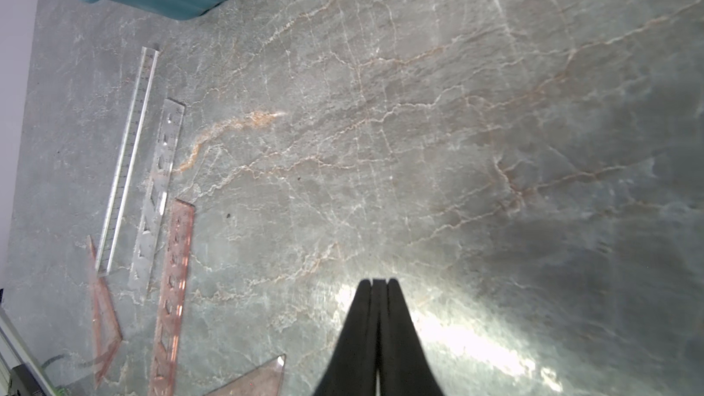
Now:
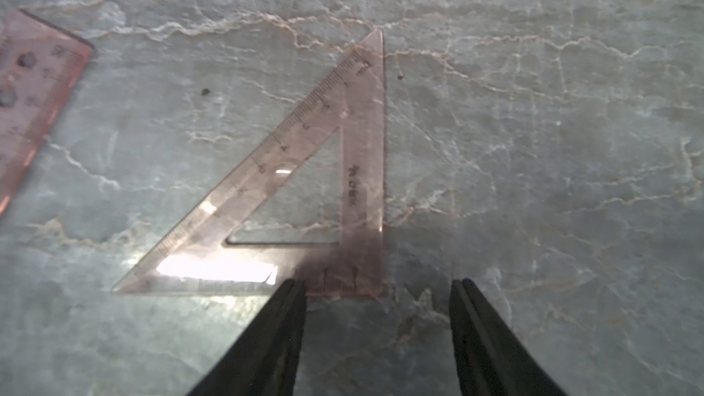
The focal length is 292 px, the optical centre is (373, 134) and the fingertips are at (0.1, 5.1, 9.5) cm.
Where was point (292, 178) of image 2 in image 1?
[266, 252]
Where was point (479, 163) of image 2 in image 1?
[348, 221]
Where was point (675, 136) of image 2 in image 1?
[487, 157]
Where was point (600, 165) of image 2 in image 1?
[427, 201]
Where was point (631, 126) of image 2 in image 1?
[446, 162]
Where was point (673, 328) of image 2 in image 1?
[523, 334]
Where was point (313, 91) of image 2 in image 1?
[265, 201]
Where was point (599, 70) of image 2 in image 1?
[412, 126]
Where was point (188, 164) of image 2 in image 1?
[229, 254]
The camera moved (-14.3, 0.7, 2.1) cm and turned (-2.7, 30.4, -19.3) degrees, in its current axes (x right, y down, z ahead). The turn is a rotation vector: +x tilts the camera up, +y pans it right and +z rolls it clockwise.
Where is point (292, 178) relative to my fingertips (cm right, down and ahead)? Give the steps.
Match in image 1: (266, 252)
Lens distortion: small
With the camera's turn undone = (266, 252) rotated by (2.7, -30.4, 19.3) degrees = (-32, 196)
Disparity in x = -32 - 292 = -324 px
Pixels from centre = -32 - 373 = -405 px
Depth = (focal length · move right - pixels from centre · move ahead) / disparity = (292 · (-14.3) - (-405) · 2.1) / (-324) = (-4175.6 - (-850.5)) / (-324) = -3325.1 / (-324) = 10.3 cm
Right of the camera ≈ -2.8 cm
Down from the camera ≈ 1.4 cm
Offset = (right, down, depth) - fingertips = (-2.8, 1.4, 10.3) - (0.1, 5.1, 9.5) = (-2.9, -3.7, 0.8) cm
Between the fingers? no
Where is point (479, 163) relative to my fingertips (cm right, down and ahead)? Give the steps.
Match in image 1: (348, 221)
Lens distortion: small
With the camera's turn undone = (348, 221) rotated by (2.7, -30.4, 19.3) degrees = (136, 179)
Disparity in x = 136 - 479 = -343 px
Pixels from centre = 136 - 373 = -237 px
Depth = (focal length · move right - pixels from centre · move ahead) / disparity = (292 · (-14.3) - (-237) · 2.1) / (-343) = (-4175.6 - (-497.7)) / (-343) = -3677.9 / (-343) = 10.7 cm
Right of the camera = (x - centre x) · depth / focal length = (479 - 373) · 10.7 / 292 = 3.9 cm
Down from the camera = (y - centre y) · depth / focal length = (163 - 134) · 10.7 / 292 = 1.1 cm
Offset = (right, down, depth) - fingertips = (3.9, 1.1, 10.7) - (0.1, 5.1, 9.5) = (3.8, -4.0, 1.2) cm
Between the fingers? no
